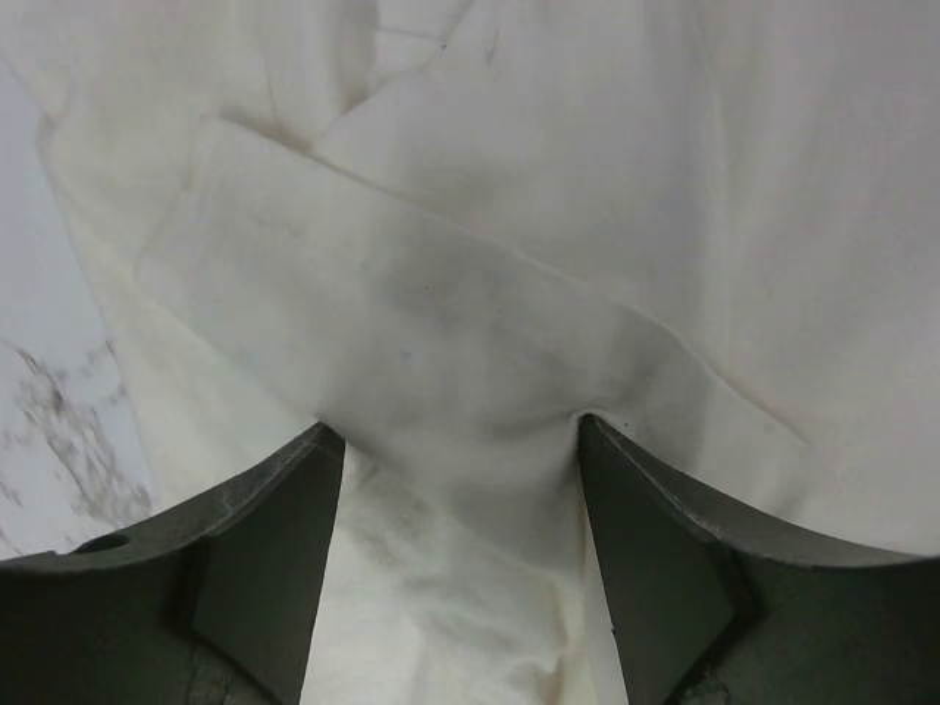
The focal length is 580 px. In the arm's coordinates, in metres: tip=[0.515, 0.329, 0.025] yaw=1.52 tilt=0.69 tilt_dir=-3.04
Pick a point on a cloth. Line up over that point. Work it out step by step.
Cloth: pixel (445, 231)
Going straight down, the gripper lands at: (460, 434)
Offset right in the picture ~ -0.003 m
Offset up in the picture ~ 0.051 m
Picture right, in the arm's axes = (cos(yaw), sin(yaw)) = (cos(1.52), sin(1.52)) = (0.051, 0.999)
Picture up, in the arm's axes = (-sin(yaw), cos(yaw)) = (-0.999, 0.051)
Move = offset right * picture right + offset up * picture up = -0.003 * (0.051, 0.999) + 0.051 * (-0.999, 0.051) = (-0.051, 0.000) m
Goal = tip + move = (0.515, 0.329) + (-0.051, 0.000) = (0.464, 0.329) m
Length of the move = sqrt((-0.051)**2 + 0.000**2) = 0.051 m
Lined up before the move (within 0.02 m)? 0.051 >= 0.02, so no
